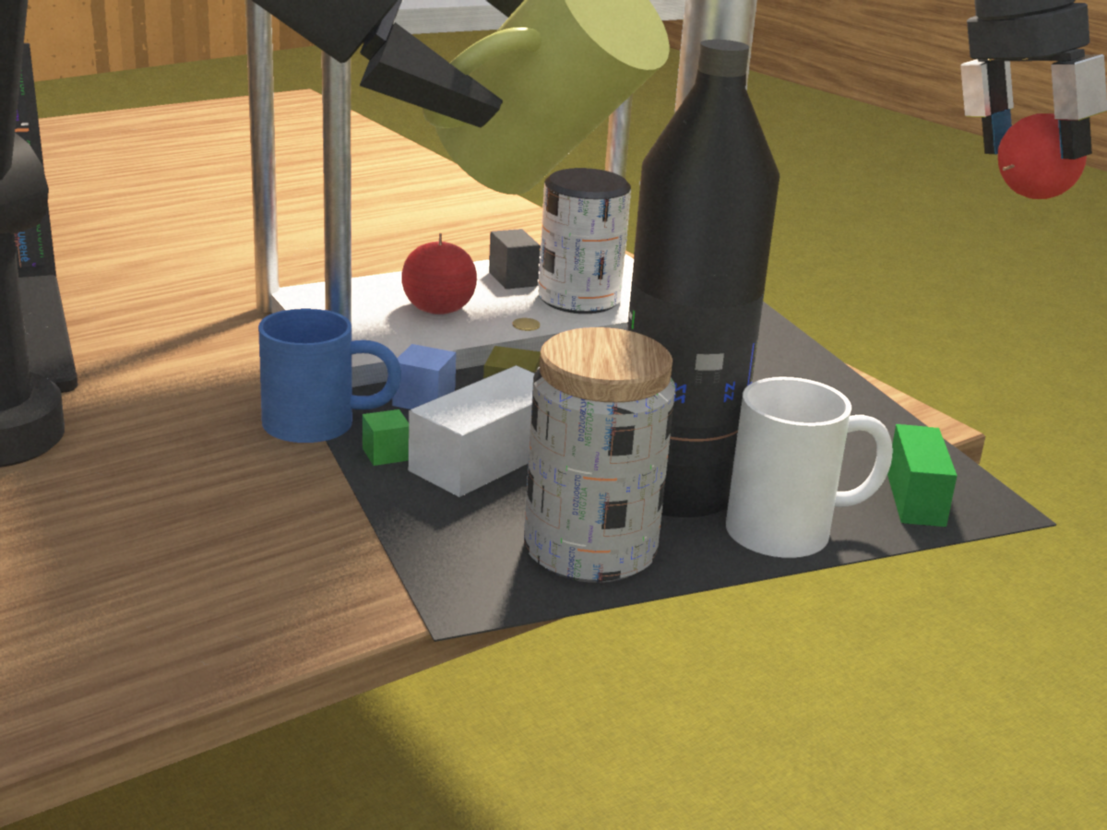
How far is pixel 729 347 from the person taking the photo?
0.930 meters

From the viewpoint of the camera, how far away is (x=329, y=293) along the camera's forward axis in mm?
1081

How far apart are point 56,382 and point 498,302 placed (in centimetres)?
37.6

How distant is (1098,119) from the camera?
164.91 inches

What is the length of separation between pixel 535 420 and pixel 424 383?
230 mm

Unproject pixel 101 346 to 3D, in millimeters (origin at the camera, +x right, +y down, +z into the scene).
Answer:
(-368, -56, 1174)

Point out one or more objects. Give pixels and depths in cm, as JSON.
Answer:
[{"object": "can", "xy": [583, 240], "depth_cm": 121.0}]

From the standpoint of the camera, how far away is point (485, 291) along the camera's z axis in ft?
4.190

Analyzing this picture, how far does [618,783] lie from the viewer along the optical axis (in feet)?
5.688

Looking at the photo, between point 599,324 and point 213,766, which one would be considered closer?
point 599,324

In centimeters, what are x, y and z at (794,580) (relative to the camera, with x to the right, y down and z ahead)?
(36.1, 24.8, 215.6)

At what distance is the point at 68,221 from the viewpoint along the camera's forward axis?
1.426m

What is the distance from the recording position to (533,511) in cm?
90.2

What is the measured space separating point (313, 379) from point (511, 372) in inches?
5.69

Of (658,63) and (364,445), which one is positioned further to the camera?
(364,445)

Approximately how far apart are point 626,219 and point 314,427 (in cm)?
34.8

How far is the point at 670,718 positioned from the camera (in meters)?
1.848

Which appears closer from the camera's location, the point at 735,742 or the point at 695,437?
the point at 695,437
